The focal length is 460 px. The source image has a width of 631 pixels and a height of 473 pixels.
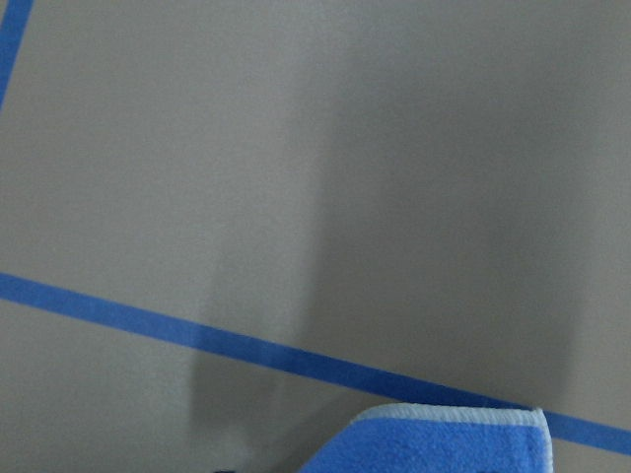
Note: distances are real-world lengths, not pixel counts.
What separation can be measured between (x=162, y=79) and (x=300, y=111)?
0.059 m

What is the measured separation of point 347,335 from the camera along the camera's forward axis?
0.188m

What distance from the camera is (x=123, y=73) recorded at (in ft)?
0.620

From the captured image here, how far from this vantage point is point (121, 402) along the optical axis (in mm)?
183

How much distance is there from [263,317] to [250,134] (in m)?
0.076

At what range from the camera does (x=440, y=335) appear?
189 millimetres

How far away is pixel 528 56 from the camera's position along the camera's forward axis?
196 mm

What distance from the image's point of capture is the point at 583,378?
7.50 inches

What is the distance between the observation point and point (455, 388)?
188 millimetres

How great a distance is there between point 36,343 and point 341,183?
5.47 inches

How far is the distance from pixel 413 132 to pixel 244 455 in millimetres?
150

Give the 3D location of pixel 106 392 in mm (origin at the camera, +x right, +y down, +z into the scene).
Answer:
(-84, 63, 183)

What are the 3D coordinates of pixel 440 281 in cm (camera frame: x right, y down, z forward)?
(5.1, 1.9, 19.0)

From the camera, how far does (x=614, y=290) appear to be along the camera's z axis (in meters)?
0.193

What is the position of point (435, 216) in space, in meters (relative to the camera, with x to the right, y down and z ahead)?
(0.050, -0.008, 0.191)

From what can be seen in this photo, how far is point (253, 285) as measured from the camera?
0.187m

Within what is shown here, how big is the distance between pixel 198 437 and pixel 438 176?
145 millimetres

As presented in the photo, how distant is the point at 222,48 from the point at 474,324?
6.15 inches
